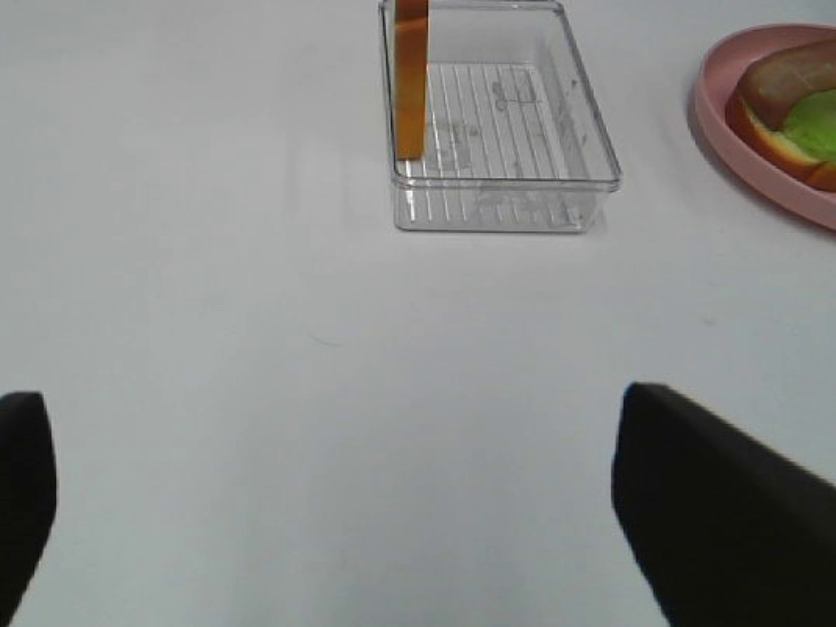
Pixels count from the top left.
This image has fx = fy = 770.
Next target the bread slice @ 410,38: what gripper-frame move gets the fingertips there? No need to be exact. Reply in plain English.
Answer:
Travel 5 centimeters to the right, 2 centimeters up and 36 centimeters forward.
